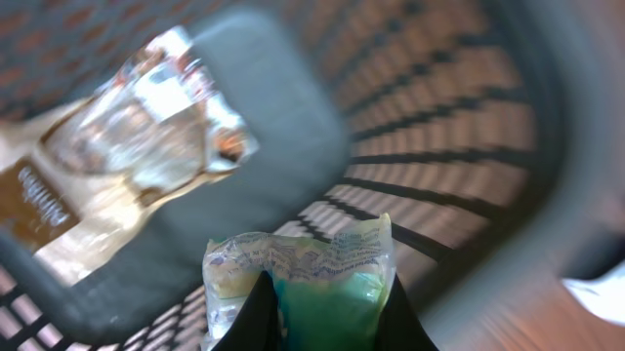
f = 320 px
The point at (543,272) closer than the point at (241,108)? Reply YES or NO. -> NO.
What distance is the point at (197,147) from the camera at? Use cm. Just the number. -> 32.1
Which is further off, the point at (512,36) or the point at (26,335)? -> point at (26,335)
Distance of the point at (33,218) relative to the point at (543,272)? Use cm. Just the number. -> 63.1
Can you estimate how far the point at (146,48) is from the point at (512,36)? Use cm. Just the number. -> 30.8
For this image, determine the depth of the point at (146,48). Use cm. Just the number. -> 30.8
Give me the depth of the point at (33,218). Use cm. Just the number. -> 27.3
